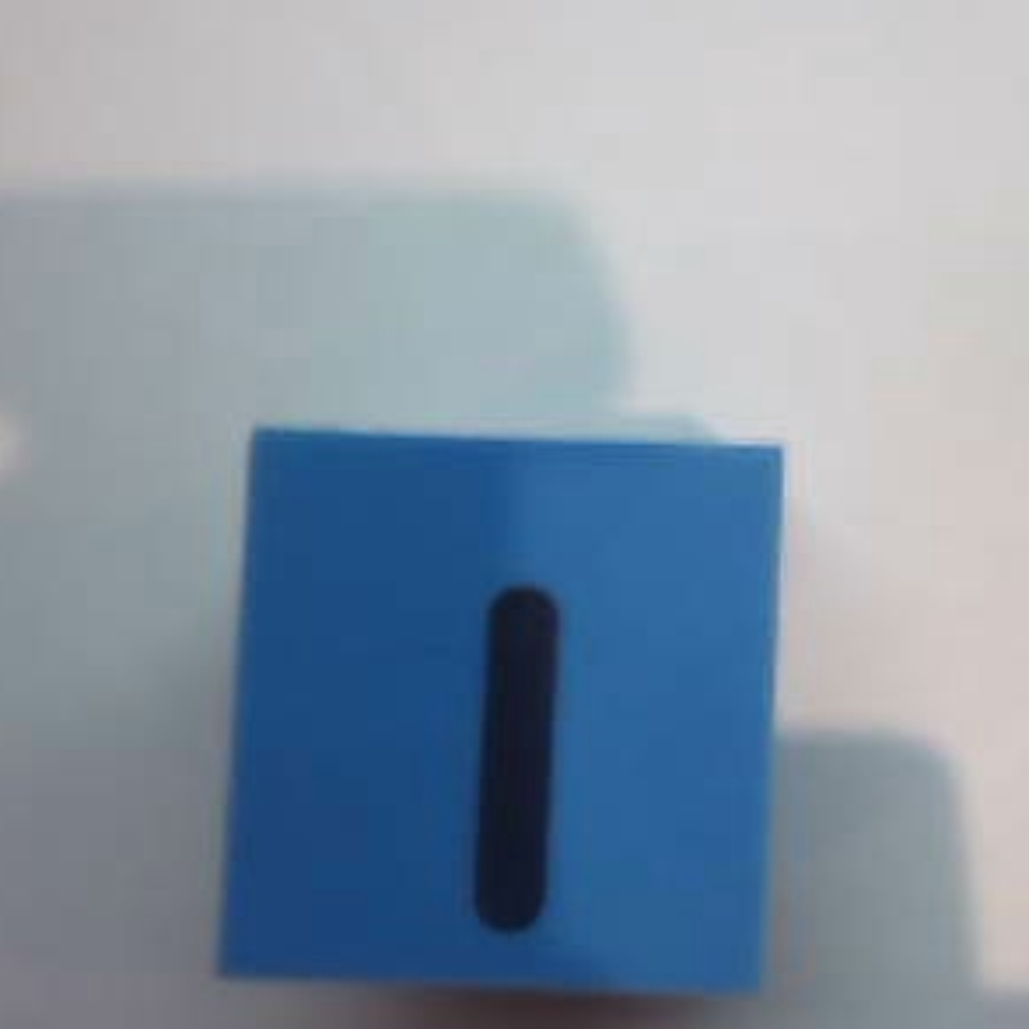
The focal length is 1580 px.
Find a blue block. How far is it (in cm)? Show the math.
Location: (505, 656)
Endpoints: (490, 985), (513, 443)
Size in pixels = √((513 - 490)² + (985 - 443)²) = 542 px
Real size ≈ 4.9 cm
Depth = focal length · real size / size in pixels = 1580 · 4.9 / 542 = 14.3 cm
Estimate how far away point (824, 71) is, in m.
0.199
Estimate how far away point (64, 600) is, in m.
0.198
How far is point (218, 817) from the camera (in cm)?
19.6
